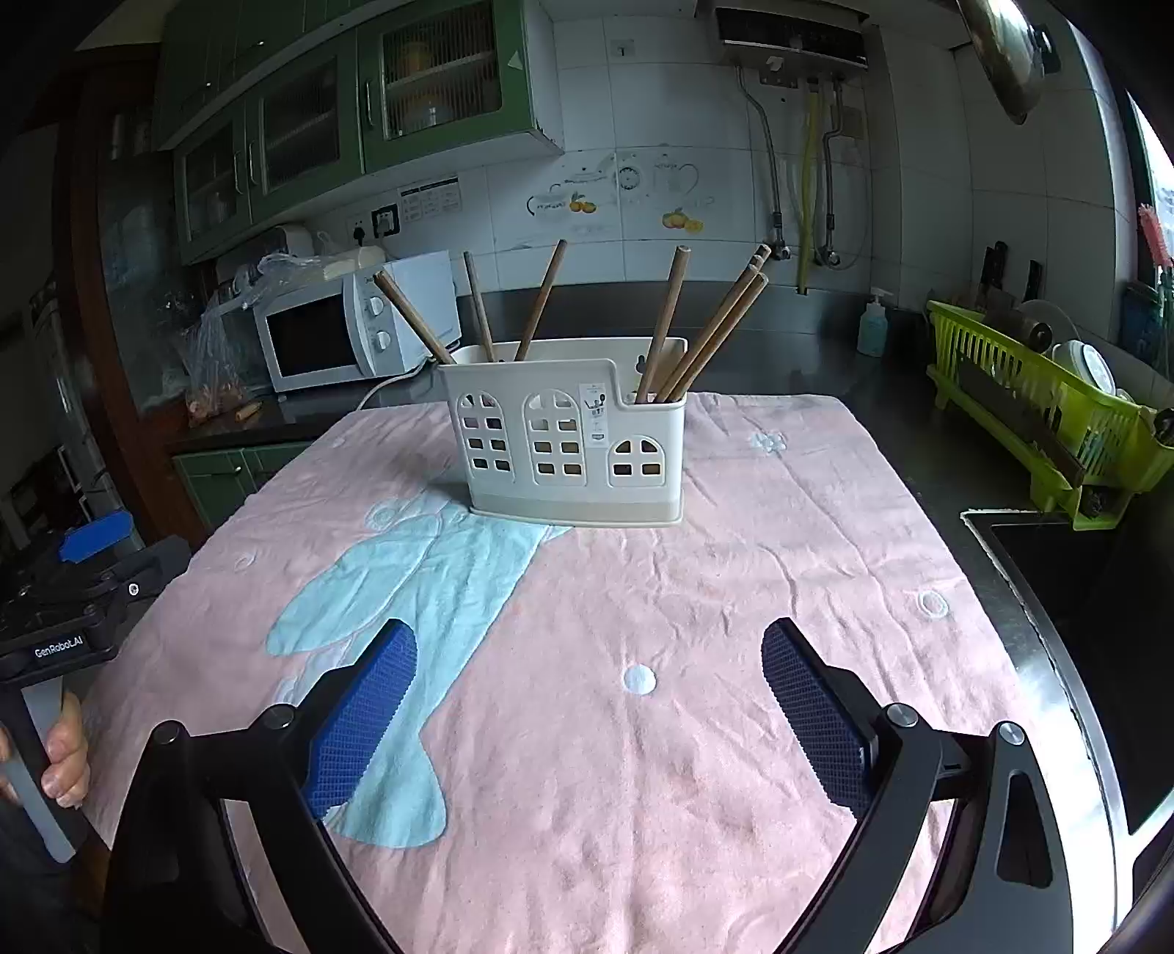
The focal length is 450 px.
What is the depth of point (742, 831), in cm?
16.6
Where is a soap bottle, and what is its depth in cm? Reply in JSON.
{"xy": [874, 326], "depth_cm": 81.3}
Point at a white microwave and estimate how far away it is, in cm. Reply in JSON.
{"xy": [323, 332], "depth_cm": 83.3}
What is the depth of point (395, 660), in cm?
9.8
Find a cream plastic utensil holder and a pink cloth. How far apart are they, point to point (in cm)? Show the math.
Cream plastic utensil holder: pixel (544, 455), depth ≈ 35.6 cm
Pink cloth: pixel (674, 820), depth ≈ 17.8 cm
Offset in the image plane ≈ 20.7 cm
Depth offset = 35.6 − 17.8 = 17.8 cm
Total distance = √(offset in the image plane² + depth offset²) = √(20.7² + 17.8²) = 27.3 cm
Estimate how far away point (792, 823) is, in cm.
16.4
